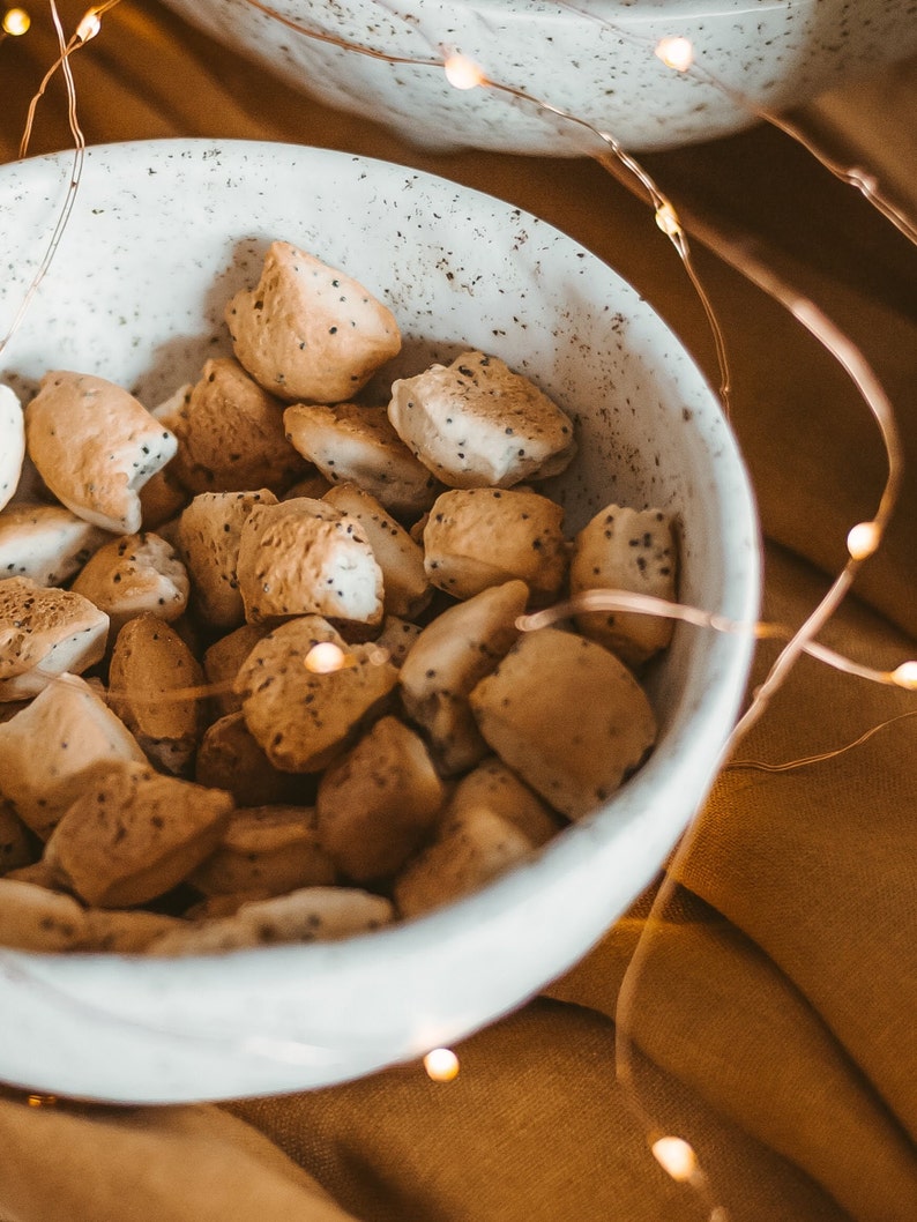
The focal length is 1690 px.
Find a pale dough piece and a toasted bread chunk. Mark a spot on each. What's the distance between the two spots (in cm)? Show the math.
Pale dough piece: pixel (283, 922), depth ≈ 20.6 cm
Toasted bread chunk: pixel (560, 723), depth ≈ 22.5 cm
Offset across the image ≈ 4.2 cm
Depth offset = 22.5 − 20.6 = 1.9 cm
Distance = √(offset across the image² + depth offset²) = √(4.2² + 1.9²) = 4.6 cm
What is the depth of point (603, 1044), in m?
0.262
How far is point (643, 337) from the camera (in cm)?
24.8
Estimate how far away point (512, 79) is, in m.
0.273
